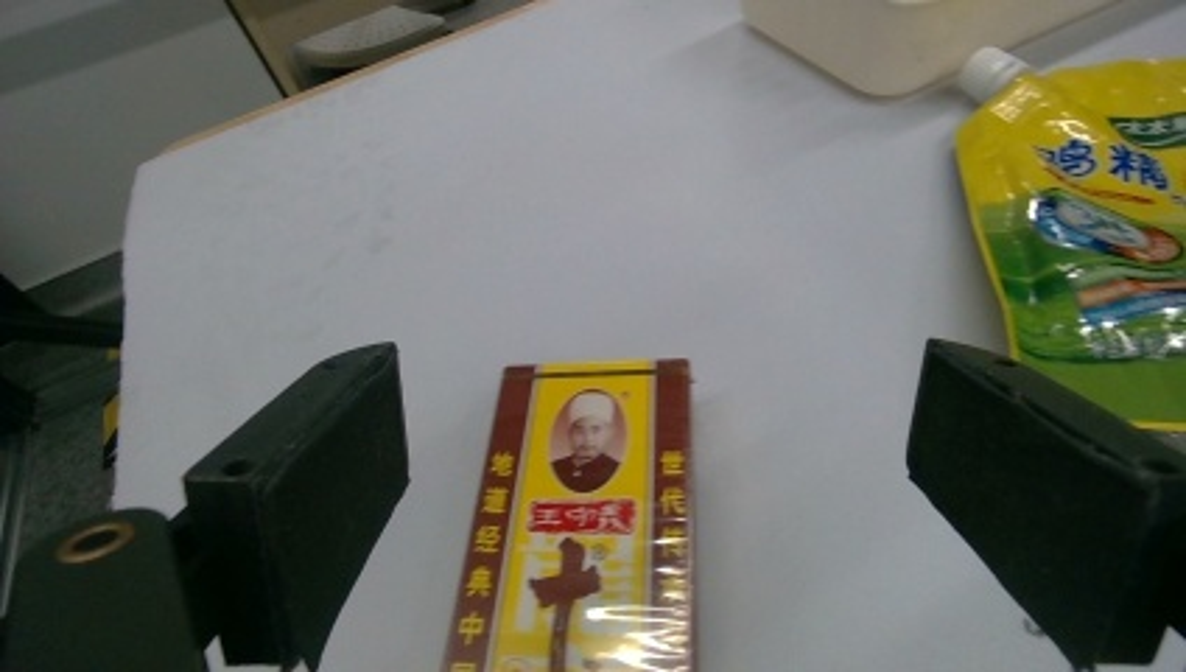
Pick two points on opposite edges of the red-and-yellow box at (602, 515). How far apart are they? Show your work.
Actual span ≈ 5.7 cm
Edges: (474, 515), (692, 515)
Apparent span = 692 − 474 = 218 px
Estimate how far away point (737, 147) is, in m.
0.284
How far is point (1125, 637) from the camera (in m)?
0.063
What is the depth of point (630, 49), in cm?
36.4
